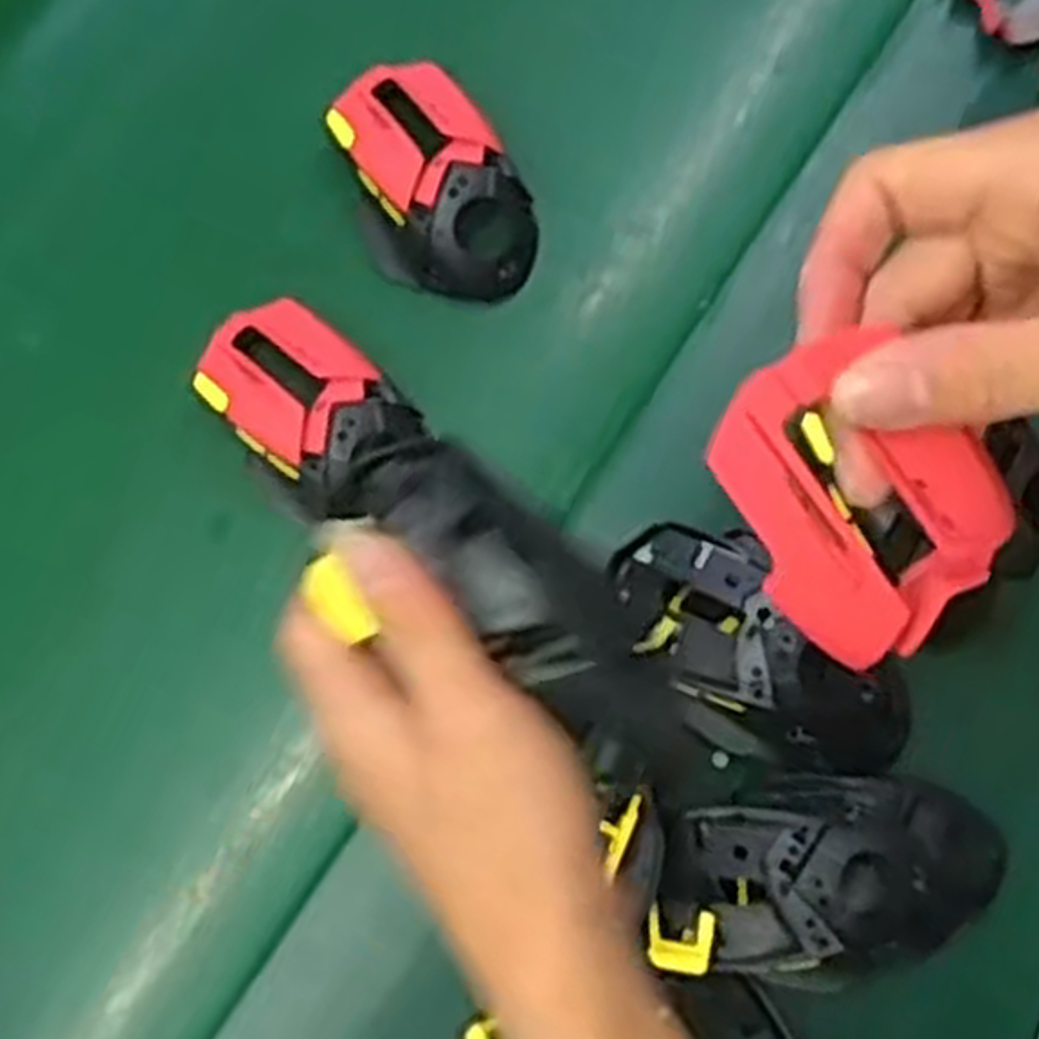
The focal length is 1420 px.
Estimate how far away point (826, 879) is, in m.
0.54
